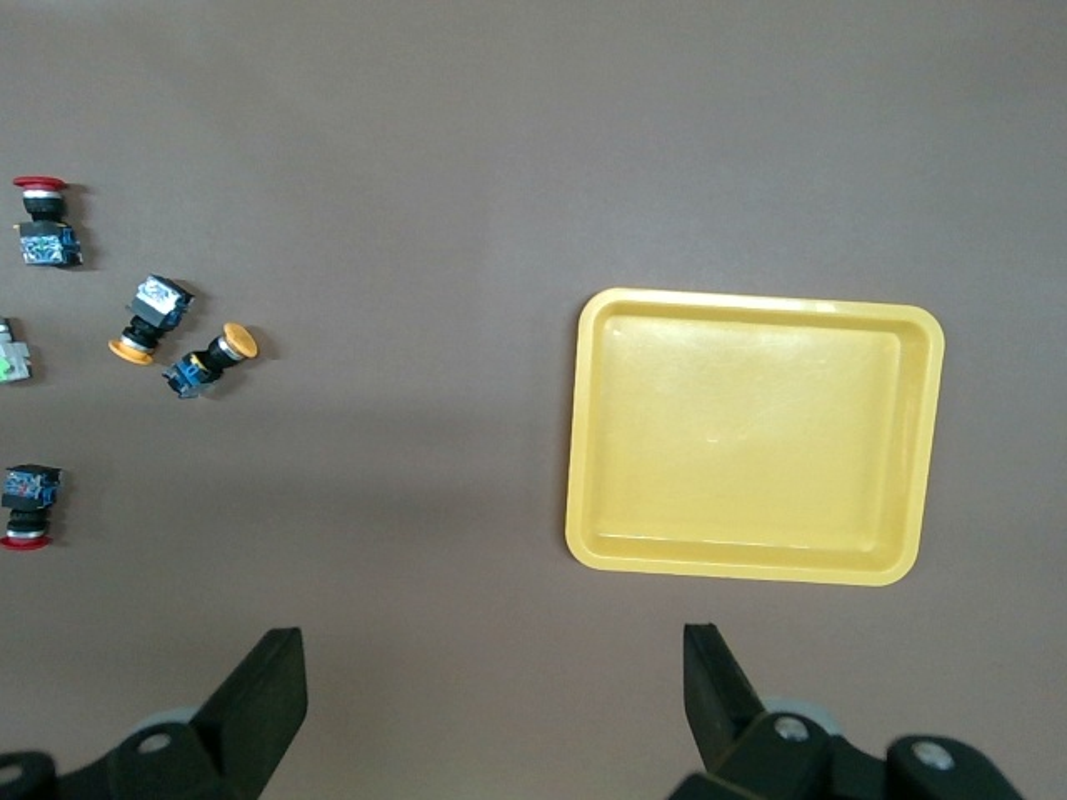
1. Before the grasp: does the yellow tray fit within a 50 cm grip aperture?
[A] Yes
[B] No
A
